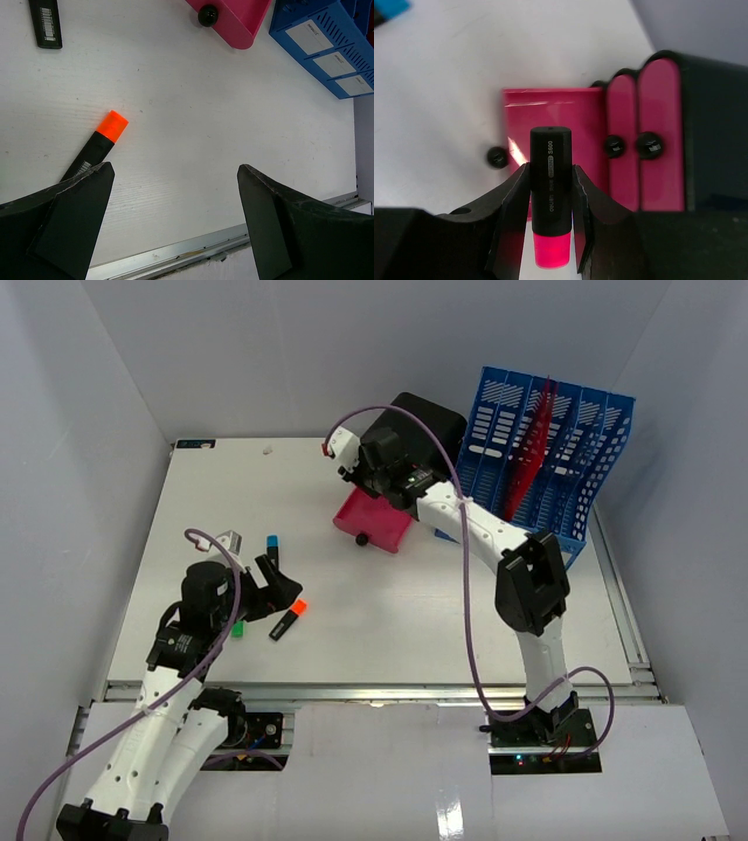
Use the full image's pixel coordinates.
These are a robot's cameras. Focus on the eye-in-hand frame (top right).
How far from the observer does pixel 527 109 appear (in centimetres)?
32.9

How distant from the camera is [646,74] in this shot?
0.249 meters

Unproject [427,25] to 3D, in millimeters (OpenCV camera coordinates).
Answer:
(-168, -149, 285)

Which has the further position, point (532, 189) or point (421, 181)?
point (421, 181)

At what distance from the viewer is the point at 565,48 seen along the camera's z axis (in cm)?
36.5

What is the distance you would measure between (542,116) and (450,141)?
0.129m

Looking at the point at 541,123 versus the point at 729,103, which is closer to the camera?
the point at 729,103

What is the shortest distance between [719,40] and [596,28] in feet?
0.658

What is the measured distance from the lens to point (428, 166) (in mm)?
282

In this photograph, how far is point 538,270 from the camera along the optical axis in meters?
0.336

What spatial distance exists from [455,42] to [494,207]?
0.293 meters

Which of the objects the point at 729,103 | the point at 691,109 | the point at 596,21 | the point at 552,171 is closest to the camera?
the point at 552,171

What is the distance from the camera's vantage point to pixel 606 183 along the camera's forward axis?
363 millimetres

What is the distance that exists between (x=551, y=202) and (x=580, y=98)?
0.792 feet

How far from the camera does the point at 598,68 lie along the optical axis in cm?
39.0

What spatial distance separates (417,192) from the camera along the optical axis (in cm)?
27.6

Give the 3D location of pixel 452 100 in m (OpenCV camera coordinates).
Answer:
(-0.141, -0.056, 0.295)
